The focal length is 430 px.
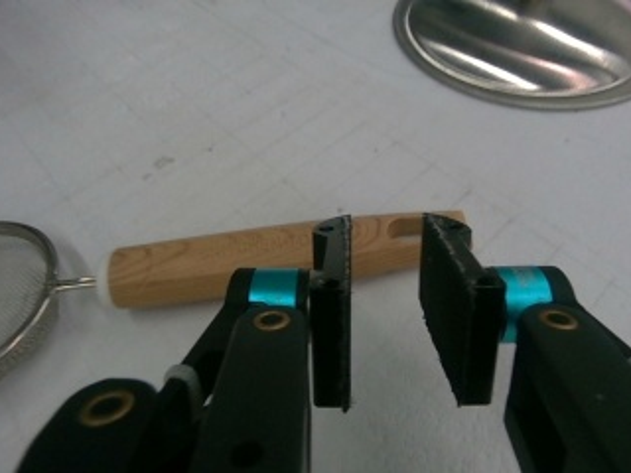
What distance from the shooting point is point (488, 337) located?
73 mm

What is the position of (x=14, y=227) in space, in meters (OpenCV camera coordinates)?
(-0.122, -0.004, 0.181)

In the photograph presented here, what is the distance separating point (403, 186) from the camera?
17.5 cm

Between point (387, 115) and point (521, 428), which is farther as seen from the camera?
point (387, 115)

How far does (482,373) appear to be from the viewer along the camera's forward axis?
7.4cm

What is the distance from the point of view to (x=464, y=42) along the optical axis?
212 mm

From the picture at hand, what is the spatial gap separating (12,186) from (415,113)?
185mm

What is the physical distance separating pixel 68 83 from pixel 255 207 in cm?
14.5

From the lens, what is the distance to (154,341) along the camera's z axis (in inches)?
5.84

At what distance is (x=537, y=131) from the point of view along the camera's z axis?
0.609ft

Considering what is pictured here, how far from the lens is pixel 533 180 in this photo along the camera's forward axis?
0.558 feet

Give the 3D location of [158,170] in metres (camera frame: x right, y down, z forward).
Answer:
(-0.069, -0.029, 0.193)

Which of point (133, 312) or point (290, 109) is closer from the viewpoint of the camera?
point (133, 312)

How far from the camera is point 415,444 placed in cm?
11.7

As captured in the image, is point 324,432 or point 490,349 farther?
point 324,432

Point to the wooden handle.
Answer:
(249, 261)

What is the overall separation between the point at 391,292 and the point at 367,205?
0.130 feet

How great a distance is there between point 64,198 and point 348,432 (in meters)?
0.154
